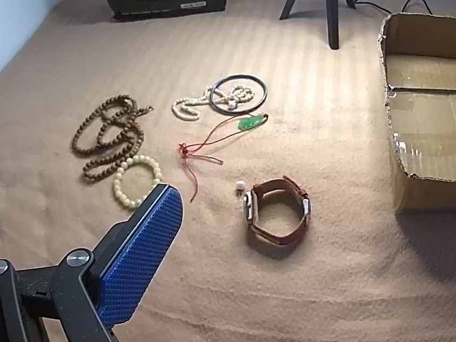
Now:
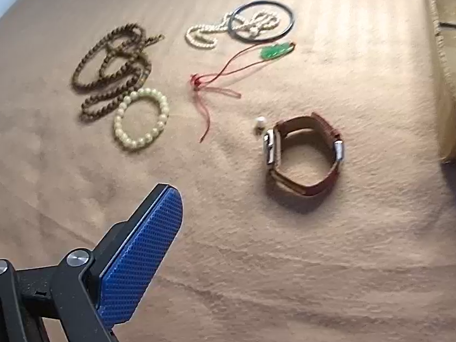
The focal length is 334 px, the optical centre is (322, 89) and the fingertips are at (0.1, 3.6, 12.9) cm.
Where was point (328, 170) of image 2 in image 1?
[298, 223]
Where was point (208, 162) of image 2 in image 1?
[198, 219]
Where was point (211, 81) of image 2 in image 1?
[197, 150]
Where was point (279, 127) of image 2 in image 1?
[255, 189]
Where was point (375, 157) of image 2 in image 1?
[337, 211]
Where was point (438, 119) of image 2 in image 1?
[392, 176]
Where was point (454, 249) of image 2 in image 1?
[409, 284]
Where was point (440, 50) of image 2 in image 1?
[388, 118]
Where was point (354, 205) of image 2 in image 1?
[321, 251]
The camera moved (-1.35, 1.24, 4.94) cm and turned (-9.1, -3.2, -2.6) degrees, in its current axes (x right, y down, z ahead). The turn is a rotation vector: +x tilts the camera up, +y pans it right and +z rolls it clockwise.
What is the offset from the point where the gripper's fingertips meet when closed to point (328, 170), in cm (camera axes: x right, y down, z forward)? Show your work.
Match in image 1: (298, 223)
Lens distortion: too large to triangulate
Estimated depth ~ 23.8 cm
Right of the camera = (x - centre x) * depth / focal length = (328 - 322) * 23.8 / 334 = 0.4 cm
Down from the camera = (y - centre y) * depth / focal length = (170 - 89) * 23.8 / 334 = 5.8 cm
Offset = (right, down, depth) - fingertips = (0.4, 5.8, 23.8) - (0.1, 3.6, 12.9) = (0.3, 2.2, 10.9) cm
Between the fingers? no
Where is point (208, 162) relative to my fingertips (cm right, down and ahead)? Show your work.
Match in image 1: (198, 219)
Lens distortion: too large to triangulate
Estimated depth ~ 24.1 cm
Right of the camera ~ -8.7 cm
Down from the camera ~ 5.6 cm
Offset = (right, down, depth) - fingertips = (-8.7, 5.6, 24.1) - (0.1, 3.6, 12.9) = (-8.8, 2.0, 11.2) cm
Between the fingers? no
